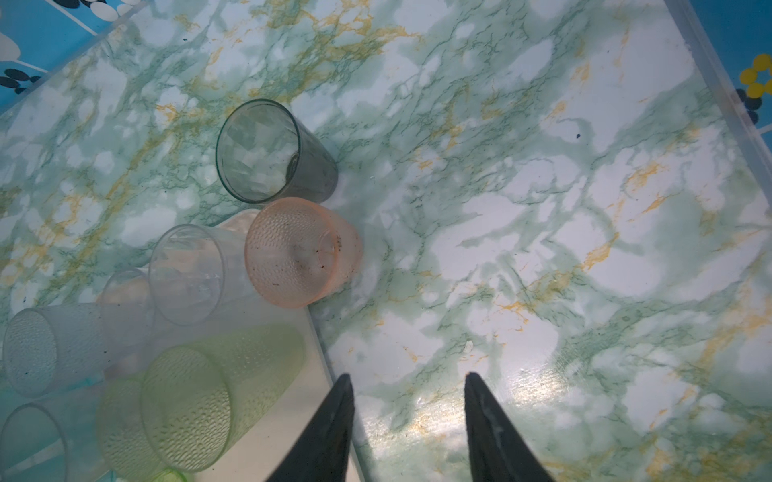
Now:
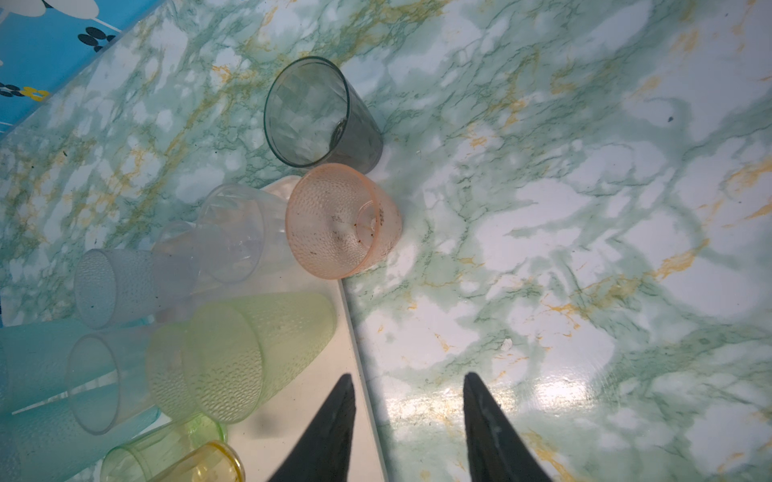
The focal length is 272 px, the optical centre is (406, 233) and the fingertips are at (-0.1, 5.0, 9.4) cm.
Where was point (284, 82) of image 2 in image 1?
[234, 123]
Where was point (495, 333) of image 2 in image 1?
[458, 338]
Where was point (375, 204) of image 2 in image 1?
[333, 231]
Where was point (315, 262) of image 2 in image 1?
[278, 293]
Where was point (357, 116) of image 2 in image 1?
[308, 151]
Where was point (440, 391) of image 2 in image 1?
[413, 401]
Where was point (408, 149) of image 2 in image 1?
[362, 175]
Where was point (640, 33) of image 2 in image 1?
[546, 67]
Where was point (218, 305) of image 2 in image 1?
[178, 350]
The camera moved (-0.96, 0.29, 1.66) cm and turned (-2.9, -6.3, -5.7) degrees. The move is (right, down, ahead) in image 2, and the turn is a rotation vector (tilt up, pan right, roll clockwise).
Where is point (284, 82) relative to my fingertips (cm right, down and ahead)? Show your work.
Same point in image 1: (234, 123)
Lens distortion: small, but non-square pixels can throw off triangulation
Depth: about 20.6 cm
Right of the camera: about -9.4 cm
Down from the camera: about -10.8 cm
From the fingertips = (right, down, depth) - fingertips = (-9.4, -10.8, 20.6) - (-0.1, 5.0, 9.4) = (-9.3, -15.8, 11.2) cm
Between the fingers? no
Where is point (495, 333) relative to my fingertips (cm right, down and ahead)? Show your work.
Same point in image 1: (458, 338)
Lens distortion: small
With the camera's turn undone = (458, 338) rotated by (2.9, 6.3, 5.7) degrees = (478, 331)
Disparity in x = 478 - 495 = -17 px
Pixels from centre = 478 - 406 = 72 px
Depth = (focal length * move right - pixels from centre * move ahead) / disparity = (272 * (-0.96) - 72 * 1.66) / (-17) = (-261.12 - 119.52) / (-17) = -380.64 / (-17) = 22.4 cm
Right of the camera: about 7.3 cm
Down from the camera: about 7.8 cm
From the fingertips = (right, down, depth) - fingertips = (7.3, 7.8, 22.4) - (-0.1, 5.0, 9.4) = (7.4, 2.8, 13.0) cm
Between the fingers? no
